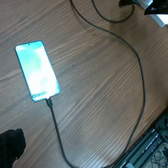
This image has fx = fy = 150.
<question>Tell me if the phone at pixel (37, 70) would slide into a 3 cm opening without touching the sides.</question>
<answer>no</answer>
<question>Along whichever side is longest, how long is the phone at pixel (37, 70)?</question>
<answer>Approximately 16 cm.</answer>
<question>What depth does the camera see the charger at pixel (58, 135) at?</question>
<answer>The depth is 39 cm.</answer>
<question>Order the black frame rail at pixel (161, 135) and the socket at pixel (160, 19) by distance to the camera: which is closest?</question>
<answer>The black frame rail is the nearer one.</answer>
